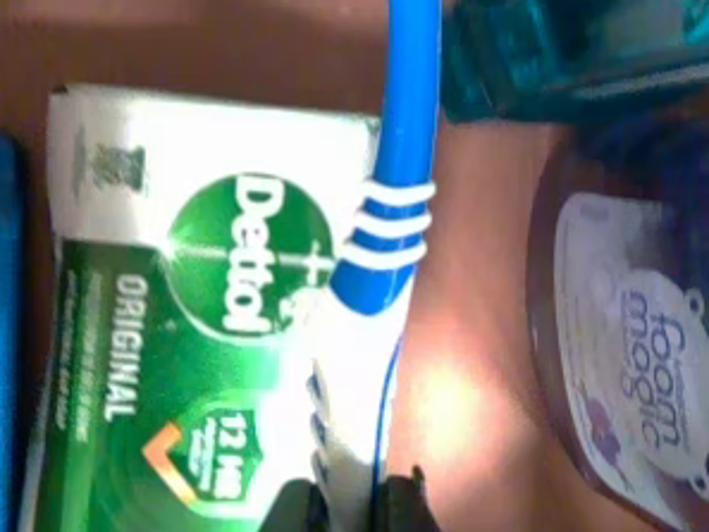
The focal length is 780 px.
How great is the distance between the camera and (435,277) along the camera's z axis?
16.5 centimetres

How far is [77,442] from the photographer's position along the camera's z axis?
0.410 feet

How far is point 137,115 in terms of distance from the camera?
0.12m

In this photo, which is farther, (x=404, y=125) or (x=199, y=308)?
(x=199, y=308)

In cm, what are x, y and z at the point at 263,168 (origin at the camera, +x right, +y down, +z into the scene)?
(-1.5, -1.6, 12.6)

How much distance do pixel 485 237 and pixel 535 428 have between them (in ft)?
0.15

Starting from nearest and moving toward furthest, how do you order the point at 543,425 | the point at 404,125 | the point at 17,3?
the point at 404,125 < the point at 17,3 < the point at 543,425

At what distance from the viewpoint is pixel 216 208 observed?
12.5cm

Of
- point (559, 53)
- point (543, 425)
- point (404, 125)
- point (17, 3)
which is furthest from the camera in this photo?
point (543, 425)

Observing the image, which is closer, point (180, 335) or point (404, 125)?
point (404, 125)

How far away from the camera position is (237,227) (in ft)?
0.41

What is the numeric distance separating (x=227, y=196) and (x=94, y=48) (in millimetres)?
47

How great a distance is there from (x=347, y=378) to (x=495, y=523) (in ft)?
0.35

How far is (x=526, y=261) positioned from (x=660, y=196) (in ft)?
0.17

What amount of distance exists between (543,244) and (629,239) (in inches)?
1.38

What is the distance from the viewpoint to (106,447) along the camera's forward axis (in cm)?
12.5

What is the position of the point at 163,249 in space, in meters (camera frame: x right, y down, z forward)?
(-0.031, -0.003, 0.124)

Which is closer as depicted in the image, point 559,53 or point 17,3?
point 559,53

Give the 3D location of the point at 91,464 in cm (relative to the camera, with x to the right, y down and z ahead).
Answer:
(-4.2, 3.2, 12.5)

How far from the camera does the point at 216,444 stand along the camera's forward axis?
12.8 centimetres

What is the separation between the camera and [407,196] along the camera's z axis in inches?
3.07

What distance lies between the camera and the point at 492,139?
0.17 m

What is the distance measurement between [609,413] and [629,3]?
72 mm
